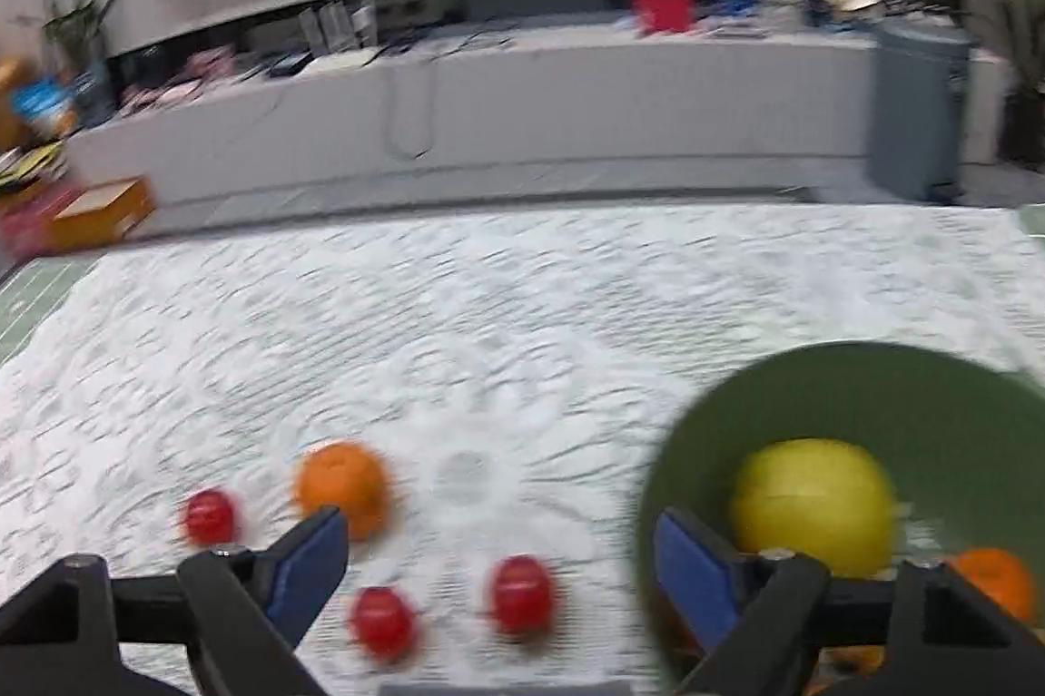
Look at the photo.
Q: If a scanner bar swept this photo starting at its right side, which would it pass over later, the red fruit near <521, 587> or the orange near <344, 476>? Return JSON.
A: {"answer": "the orange"}
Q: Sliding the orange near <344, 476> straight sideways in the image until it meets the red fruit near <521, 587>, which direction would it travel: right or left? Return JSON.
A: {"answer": "right"}
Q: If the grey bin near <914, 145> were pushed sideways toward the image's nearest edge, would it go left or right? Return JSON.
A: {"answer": "right"}
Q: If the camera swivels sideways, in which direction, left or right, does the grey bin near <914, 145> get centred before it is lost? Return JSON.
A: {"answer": "right"}
